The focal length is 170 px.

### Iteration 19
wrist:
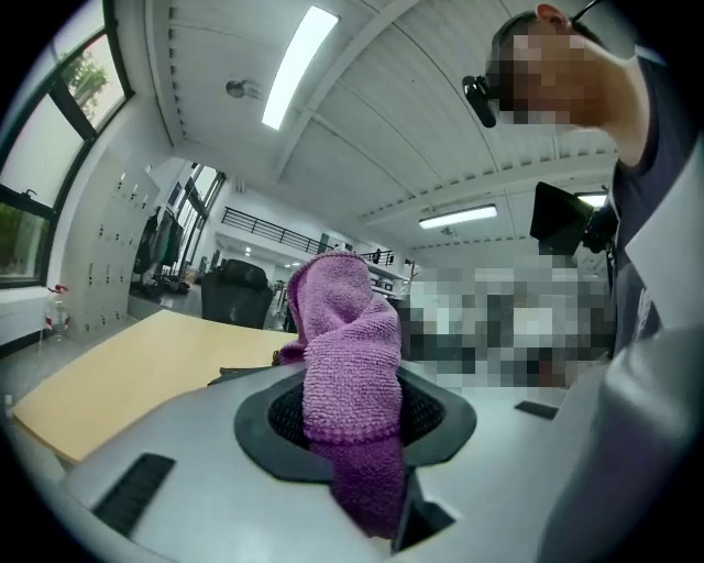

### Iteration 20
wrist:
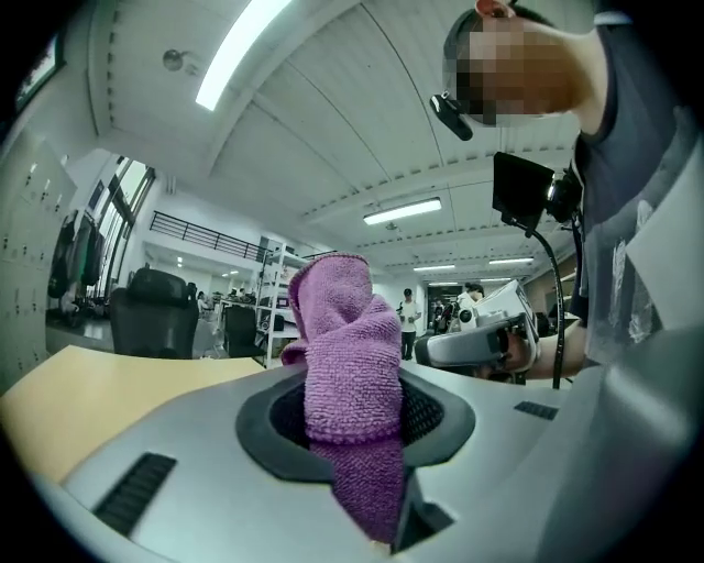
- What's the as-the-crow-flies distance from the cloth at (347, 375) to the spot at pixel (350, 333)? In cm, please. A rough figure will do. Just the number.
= 2
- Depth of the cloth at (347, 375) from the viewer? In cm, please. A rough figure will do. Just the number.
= 7
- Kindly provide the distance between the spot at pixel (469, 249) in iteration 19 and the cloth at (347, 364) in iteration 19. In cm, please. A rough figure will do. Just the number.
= 418
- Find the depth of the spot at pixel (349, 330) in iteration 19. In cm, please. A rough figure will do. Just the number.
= 9
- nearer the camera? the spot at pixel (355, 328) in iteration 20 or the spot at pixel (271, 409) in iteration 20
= spot at pixel (271, 409) in iteration 20
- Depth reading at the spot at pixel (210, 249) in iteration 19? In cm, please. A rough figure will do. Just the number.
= 513
